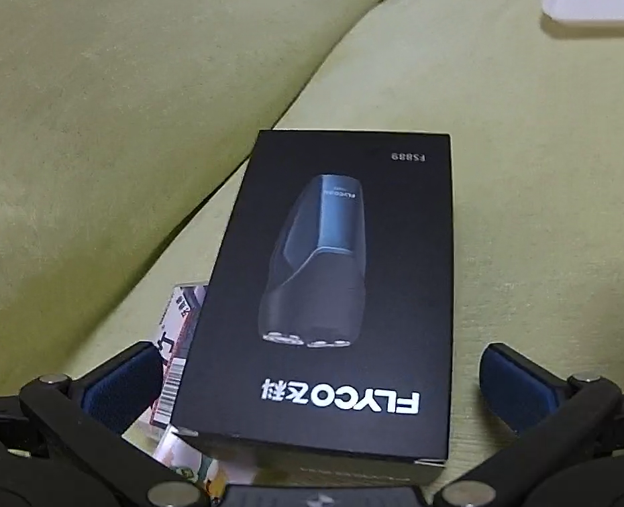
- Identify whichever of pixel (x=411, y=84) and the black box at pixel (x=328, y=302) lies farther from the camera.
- pixel (x=411, y=84)
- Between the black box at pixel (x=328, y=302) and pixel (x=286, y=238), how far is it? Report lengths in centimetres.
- 2.8 centimetres
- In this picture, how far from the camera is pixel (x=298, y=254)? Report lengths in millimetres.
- 161 millimetres
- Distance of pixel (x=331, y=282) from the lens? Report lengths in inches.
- 6.1 inches
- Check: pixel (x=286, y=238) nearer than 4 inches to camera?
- nope
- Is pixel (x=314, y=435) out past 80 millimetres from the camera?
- yep
